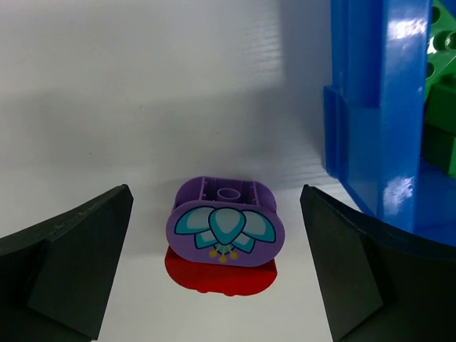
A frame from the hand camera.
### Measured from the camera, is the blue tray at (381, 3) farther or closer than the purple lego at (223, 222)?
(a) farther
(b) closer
(b) closer

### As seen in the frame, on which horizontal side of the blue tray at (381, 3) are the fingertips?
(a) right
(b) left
(b) left

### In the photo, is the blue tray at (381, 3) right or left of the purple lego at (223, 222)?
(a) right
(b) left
(a) right

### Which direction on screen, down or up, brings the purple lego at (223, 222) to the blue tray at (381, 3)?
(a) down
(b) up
(b) up

